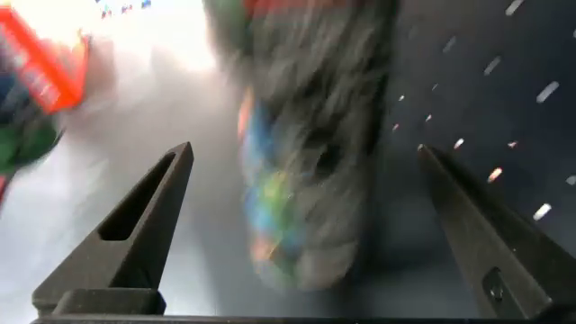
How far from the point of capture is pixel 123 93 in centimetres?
33.1

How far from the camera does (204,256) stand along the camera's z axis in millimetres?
201

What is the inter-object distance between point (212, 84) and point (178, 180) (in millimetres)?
241

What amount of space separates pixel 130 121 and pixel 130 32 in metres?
0.212

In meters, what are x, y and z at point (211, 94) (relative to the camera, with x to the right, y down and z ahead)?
(-0.081, -0.074, 0.316)

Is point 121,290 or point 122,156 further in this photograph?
point 122,156

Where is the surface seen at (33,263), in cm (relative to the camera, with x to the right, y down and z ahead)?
(-17.5, 7.0, 20.2)

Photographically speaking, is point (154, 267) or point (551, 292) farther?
point (154, 267)

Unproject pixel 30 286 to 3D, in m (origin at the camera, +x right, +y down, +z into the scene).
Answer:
(-0.167, 0.081, 0.191)

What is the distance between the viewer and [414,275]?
17.0 cm

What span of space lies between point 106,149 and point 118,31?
25.7cm

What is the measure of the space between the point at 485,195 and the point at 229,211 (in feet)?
0.572

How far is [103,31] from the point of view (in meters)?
0.440

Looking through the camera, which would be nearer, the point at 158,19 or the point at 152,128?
the point at 152,128

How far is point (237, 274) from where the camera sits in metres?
0.191

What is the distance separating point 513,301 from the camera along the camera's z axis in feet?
0.236

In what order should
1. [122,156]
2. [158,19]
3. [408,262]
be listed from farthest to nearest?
1. [158,19]
2. [122,156]
3. [408,262]

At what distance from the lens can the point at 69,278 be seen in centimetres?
6.6

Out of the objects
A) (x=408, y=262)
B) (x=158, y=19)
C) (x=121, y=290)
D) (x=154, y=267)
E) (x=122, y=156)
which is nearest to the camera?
(x=121, y=290)

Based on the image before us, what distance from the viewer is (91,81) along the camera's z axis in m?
0.350

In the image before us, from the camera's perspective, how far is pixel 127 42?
0.411 metres

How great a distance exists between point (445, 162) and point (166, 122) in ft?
0.862

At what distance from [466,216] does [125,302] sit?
9.4 centimetres
